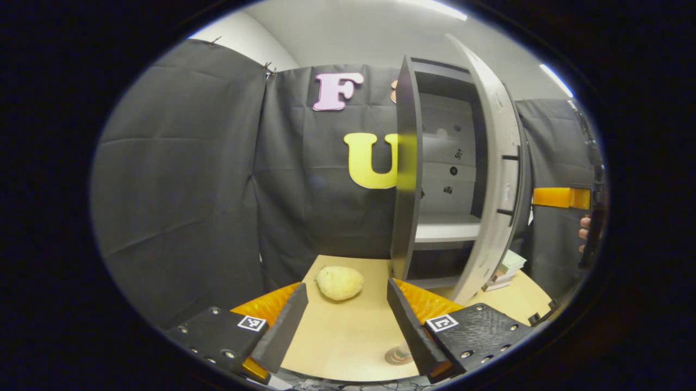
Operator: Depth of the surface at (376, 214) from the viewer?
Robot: 860 mm
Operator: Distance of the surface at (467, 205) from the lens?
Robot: 680 mm
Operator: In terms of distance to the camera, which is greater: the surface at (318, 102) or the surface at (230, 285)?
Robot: The surface at (318, 102)
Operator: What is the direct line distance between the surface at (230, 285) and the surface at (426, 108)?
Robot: 1284 mm
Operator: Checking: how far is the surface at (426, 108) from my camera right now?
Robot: 624 mm
